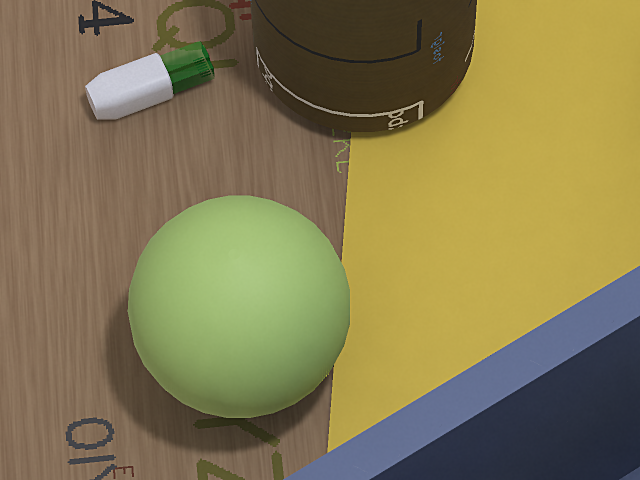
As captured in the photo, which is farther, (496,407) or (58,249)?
(58,249)

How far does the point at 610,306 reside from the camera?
2.088ft

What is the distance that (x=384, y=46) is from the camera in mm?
752

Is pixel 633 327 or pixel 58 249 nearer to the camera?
pixel 633 327

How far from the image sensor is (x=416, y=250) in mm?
781

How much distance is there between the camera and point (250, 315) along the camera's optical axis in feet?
2.310

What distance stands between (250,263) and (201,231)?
1.9 centimetres

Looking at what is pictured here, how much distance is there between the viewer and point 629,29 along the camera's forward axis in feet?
2.689

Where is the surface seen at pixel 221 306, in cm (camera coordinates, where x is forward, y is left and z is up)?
(70.4, 2.8, -1.9)

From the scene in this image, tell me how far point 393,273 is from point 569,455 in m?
0.109

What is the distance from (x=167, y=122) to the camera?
0.807m

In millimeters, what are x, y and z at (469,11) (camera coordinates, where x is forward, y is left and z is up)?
(772, -47, 72)

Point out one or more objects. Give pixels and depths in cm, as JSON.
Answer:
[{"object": "plug", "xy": [148, 81], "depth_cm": 79.9}]

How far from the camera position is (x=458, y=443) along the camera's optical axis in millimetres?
632

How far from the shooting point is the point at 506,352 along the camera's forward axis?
631mm

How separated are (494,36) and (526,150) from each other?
0.148 ft

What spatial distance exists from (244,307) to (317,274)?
26 mm
